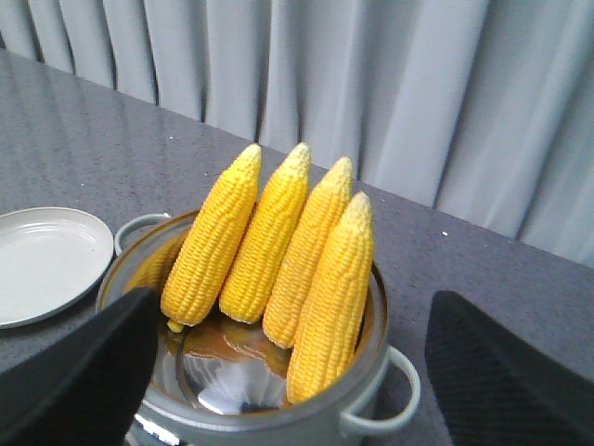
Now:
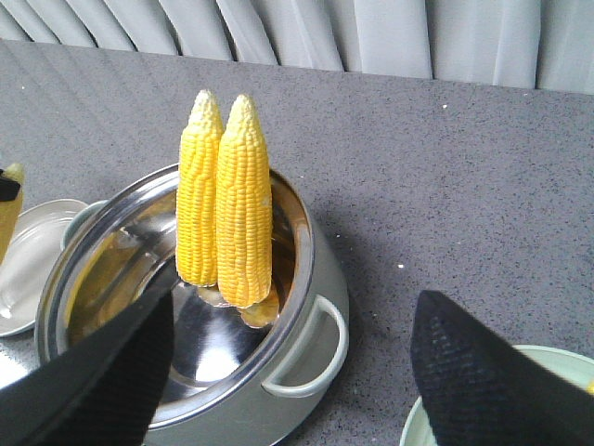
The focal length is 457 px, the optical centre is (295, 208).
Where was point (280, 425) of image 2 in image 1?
out of view
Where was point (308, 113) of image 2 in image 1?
hidden
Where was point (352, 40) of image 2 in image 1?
[376, 157]
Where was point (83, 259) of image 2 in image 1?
[140, 261]
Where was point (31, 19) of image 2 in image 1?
[58, 43]
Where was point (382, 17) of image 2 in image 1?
[413, 146]
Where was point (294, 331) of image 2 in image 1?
[375, 369]
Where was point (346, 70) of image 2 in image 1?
[360, 180]
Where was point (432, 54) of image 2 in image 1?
[442, 188]
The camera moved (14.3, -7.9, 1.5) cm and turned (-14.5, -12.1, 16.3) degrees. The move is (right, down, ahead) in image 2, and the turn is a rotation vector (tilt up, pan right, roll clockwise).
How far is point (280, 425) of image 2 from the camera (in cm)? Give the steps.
Same point in image 1: out of view, so can't triangulate
Depth ≈ 34.7 cm
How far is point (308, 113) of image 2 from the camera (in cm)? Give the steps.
Same point in image 1: hidden, so can't triangulate
Depth ≈ 64.4 cm
